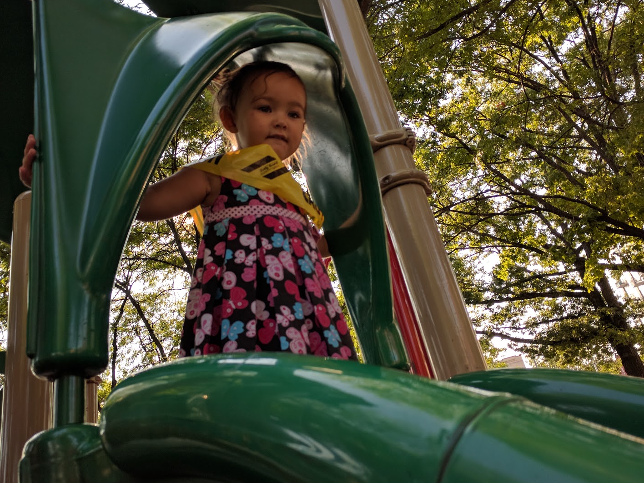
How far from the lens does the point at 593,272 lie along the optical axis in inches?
288

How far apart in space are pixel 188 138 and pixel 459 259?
5367mm

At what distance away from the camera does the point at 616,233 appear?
23.7ft

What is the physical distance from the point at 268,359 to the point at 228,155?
0.81 m

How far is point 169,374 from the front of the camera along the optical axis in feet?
1.43

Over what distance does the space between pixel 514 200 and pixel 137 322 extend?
5.67 meters

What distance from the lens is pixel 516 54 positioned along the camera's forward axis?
7970 millimetres

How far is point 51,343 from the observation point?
53 cm

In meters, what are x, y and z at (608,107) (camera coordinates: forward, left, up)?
(7.29, -3.72, 1.75)

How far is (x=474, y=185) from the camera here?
879 cm

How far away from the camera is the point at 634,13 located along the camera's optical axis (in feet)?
22.2

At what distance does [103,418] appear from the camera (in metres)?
0.46

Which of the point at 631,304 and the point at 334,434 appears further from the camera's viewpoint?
the point at 631,304

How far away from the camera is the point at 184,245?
20.4ft

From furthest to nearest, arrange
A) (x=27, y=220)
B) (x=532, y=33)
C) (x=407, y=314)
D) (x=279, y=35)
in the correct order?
(x=532, y=33), (x=407, y=314), (x=27, y=220), (x=279, y=35)

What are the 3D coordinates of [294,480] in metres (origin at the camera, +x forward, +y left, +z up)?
(0.34, 0.02, -0.14)

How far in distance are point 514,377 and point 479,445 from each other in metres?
0.37

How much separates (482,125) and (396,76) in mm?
2821

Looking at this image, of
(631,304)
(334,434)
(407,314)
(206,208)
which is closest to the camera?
(334,434)

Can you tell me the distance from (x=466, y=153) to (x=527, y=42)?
1691 mm

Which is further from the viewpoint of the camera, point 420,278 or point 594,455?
point 420,278

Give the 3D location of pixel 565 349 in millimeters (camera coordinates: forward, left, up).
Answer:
(9876, -4280, -1890)

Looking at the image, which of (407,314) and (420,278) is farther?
(407,314)
